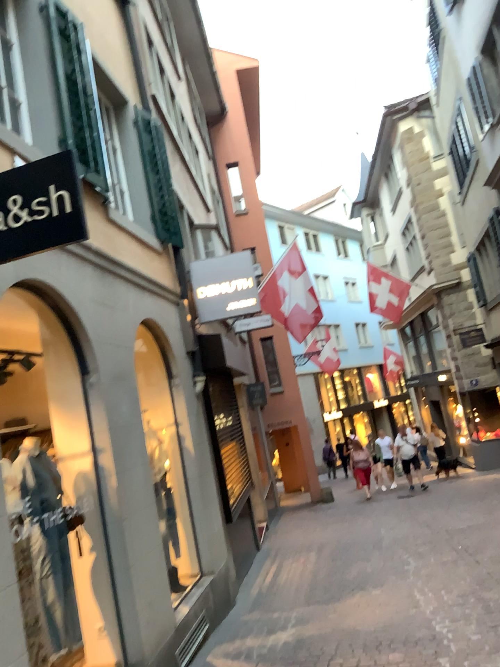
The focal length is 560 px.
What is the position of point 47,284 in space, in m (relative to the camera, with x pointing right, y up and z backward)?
(-1.33, 0.28, -3.67)

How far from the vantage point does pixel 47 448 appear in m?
4.03

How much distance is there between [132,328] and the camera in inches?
193

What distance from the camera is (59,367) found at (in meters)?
4.09

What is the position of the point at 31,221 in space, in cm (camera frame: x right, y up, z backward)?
(-91, 44, -233)

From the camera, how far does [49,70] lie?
4414 mm

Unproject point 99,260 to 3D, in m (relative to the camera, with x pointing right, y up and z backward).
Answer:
(-1.18, 0.52, -4.41)

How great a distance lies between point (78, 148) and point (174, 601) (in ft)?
12.2

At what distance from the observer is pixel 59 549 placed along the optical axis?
3459 mm

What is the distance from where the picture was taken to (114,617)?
3.83 metres

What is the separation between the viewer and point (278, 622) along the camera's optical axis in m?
4.86

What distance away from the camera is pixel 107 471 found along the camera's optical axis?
12.9ft

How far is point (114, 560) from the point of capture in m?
3.85

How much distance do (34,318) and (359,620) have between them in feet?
11.6

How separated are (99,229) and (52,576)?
2.62 meters
